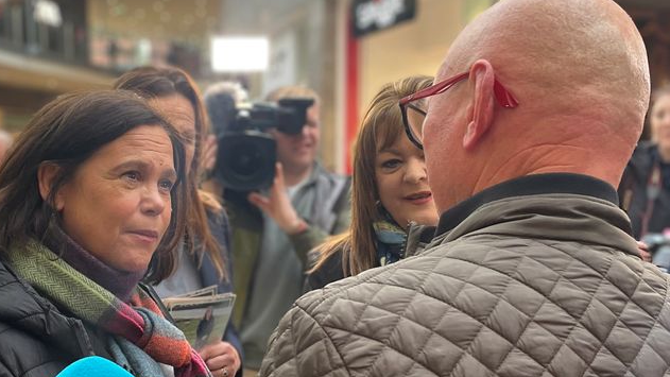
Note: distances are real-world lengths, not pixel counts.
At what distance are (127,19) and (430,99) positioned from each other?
25.0 m

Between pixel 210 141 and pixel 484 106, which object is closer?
pixel 484 106

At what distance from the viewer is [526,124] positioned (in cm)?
85

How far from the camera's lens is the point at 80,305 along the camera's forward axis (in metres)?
1.19

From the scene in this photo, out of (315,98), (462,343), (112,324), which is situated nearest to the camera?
(462,343)

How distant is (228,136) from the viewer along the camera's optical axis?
2.35m

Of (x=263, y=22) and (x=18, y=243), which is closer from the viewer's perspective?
(x=18, y=243)

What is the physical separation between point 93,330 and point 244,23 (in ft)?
44.7

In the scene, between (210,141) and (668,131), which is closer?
(210,141)

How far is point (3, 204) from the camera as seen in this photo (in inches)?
49.8

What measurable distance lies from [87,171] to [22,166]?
0.12 metres

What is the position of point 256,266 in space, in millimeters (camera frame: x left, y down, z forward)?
(285, 281, 2521)

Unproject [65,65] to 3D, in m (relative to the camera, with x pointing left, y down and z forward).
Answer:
(7.13, -3.26, 18.35)

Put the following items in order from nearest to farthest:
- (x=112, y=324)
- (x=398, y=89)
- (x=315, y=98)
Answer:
1. (x=112, y=324)
2. (x=398, y=89)
3. (x=315, y=98)

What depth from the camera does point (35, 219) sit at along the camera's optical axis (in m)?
1.26

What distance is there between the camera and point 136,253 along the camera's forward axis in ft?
4.35

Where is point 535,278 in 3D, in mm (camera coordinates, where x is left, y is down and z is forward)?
(-228, 102, 782)

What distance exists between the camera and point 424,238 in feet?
4.42

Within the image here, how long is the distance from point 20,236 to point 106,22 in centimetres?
2557

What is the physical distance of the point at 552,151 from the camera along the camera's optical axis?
85cm

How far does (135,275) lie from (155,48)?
2555 centimetres

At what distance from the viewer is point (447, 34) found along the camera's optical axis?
8.40 metres

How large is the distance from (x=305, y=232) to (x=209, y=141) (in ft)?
1.49
